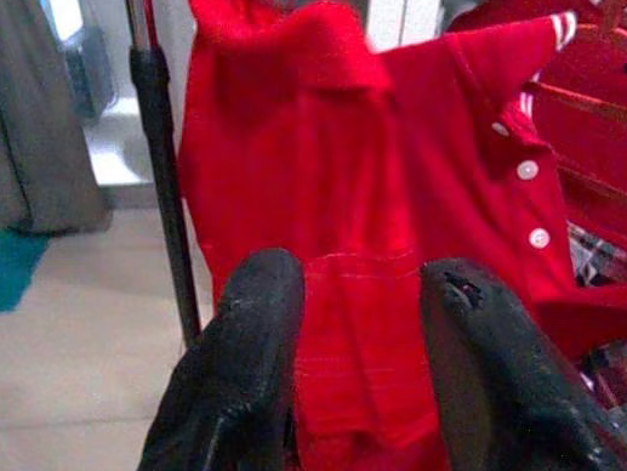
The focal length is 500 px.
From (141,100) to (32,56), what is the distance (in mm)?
799

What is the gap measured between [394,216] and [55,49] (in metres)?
0.989

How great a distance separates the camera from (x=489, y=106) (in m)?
0.256

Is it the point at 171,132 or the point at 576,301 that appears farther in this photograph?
the point at 171,132

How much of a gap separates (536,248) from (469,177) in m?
0.056

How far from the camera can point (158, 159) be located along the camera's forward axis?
1.340 ft

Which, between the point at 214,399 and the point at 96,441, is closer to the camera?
the point at 214,399

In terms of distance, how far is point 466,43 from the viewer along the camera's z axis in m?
0.252

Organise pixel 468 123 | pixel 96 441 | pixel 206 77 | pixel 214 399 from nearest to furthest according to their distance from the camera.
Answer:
pixel 214 399, pixel 468 123, pixel 206 77, pixel 96 441

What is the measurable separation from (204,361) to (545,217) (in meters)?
0.254

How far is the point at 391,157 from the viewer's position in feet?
0.951

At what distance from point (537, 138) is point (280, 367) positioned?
0.235 meters

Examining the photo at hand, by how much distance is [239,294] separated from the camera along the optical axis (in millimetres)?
78

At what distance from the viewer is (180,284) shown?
528 millimetres

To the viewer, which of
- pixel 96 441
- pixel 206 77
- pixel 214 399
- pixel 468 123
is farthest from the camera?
pixel 96 441

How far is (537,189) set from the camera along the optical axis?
268 mm

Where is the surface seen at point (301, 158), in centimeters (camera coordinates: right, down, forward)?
(-0.8, -5.0, 32.4)

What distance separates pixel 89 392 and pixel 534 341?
977mm

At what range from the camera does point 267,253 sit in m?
0.093

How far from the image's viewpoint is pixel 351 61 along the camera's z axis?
0.913ft

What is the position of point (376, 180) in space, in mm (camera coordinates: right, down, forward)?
(38, -33, 297)

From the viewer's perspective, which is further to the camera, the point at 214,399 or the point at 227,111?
the point at 227,111

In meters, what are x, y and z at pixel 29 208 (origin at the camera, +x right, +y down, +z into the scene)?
(-0.693, -0.066, 1.203)
